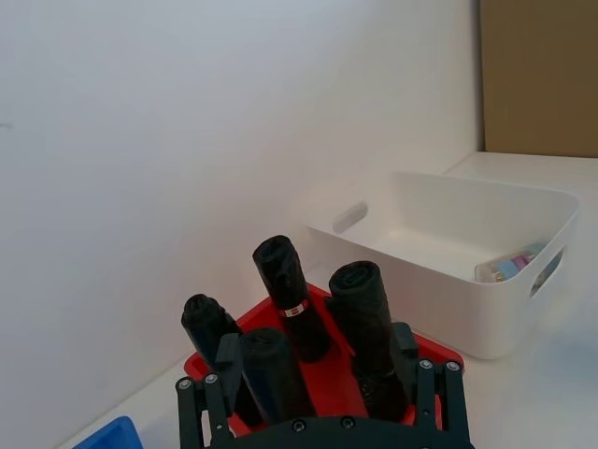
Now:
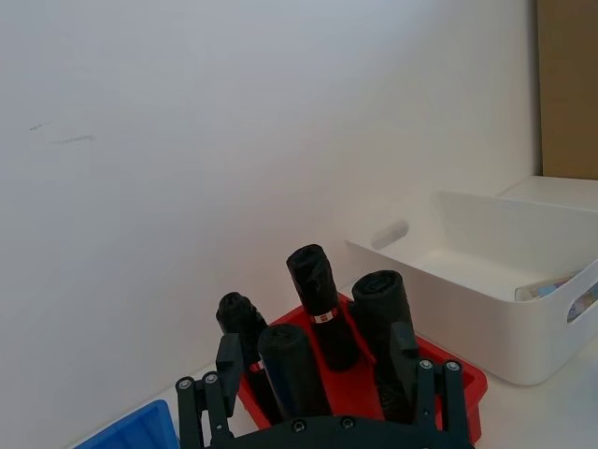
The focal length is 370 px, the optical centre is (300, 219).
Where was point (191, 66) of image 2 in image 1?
[129, 42]
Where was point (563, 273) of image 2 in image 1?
[516, 247]
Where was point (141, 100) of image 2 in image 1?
[72, 81]
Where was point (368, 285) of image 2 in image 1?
[345, 278]
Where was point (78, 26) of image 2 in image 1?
out of view
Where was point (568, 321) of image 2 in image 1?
[530, 296]
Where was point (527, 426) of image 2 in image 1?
[496, 398]
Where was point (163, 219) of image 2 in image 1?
[108, 216]
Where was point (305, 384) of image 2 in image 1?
[288, 390]
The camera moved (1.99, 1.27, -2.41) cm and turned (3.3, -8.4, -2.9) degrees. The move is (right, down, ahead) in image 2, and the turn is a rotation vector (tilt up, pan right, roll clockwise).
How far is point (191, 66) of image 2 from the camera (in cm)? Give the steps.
Match in image 1: (129, 42)
Lens distortion: small
With the camera's turn undone = (129, 42) rotated by (-3.3, 8.4, 2.9) degrees = (202, 69)
Disparity in x = 202 − 191 = 11 px
Pixels from centre = 202 − 300 = -98 px
Depth = (focal length × move right − pixels from centre × move ahead) / disparity = (370 × 1.99 − (-98) × (-2.41)) / 11 = (736.3 − 236.18) / 11 = 500.12 / 11 = 45.5 cm
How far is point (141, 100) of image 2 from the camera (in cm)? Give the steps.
Match in image 1: (72, 81)
Lens distortion: small
With the camera's turn undone = (72, 81) rotated by (-3.3, 8.4, 2.9) degrees = (150, 105)
Disparity in x = 150 − 141 = 9 px, too small to triangulate
Depth by eye ≈ 43.9 cm
